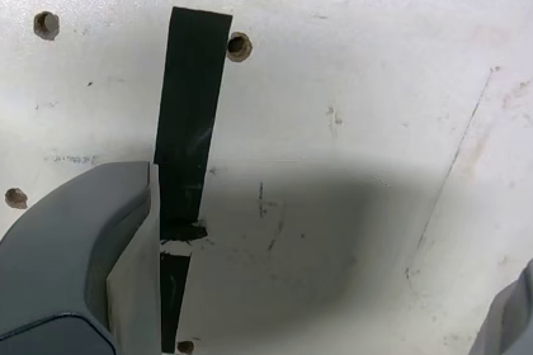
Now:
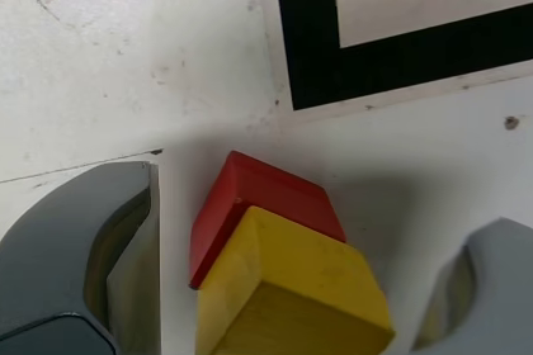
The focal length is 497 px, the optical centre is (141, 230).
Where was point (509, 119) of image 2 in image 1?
out of view
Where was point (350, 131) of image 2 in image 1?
out of view
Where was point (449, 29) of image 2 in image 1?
out of view
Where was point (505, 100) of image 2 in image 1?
out of view
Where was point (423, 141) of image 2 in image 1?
out of view
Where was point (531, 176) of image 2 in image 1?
out of view
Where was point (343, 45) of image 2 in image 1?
out of view
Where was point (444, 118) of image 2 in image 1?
out of view
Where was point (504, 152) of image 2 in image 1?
out of view
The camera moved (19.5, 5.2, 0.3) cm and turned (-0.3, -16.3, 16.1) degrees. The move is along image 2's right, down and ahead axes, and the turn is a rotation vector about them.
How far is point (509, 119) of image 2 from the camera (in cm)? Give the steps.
Match in image 1: out of view, so can't triangulate
Depth ≈ 16.2 cm
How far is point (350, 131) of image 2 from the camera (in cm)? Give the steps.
Match in image 1: out of view, so can't triangulate
Depth ≈ 17.1 cm
